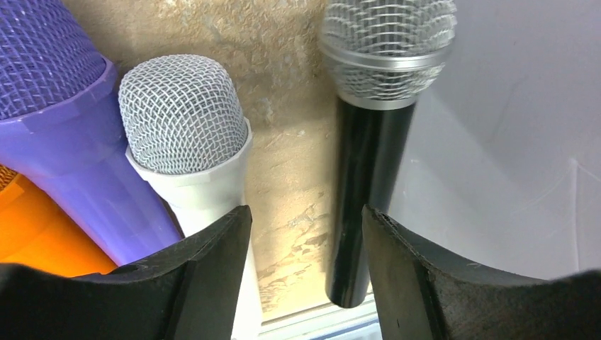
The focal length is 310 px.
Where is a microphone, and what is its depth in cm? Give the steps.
Pixel: (188, 132)
Opposite edges: (131, 163), (244, 117)
Size in pixels = sqrt((244 - 131)**2 + (163 - 117)**2) = 122 px
Actual size ~ 4.5 cm
Distance from the camera = focal length * actual size / size in pixels = 310 * 4.5 / 122 = 11.4 cm
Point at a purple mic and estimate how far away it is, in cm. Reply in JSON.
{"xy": [63, 142], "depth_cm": 9.7}
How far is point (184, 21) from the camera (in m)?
0.123
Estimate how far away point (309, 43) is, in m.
0.142
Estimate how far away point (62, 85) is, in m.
0.094
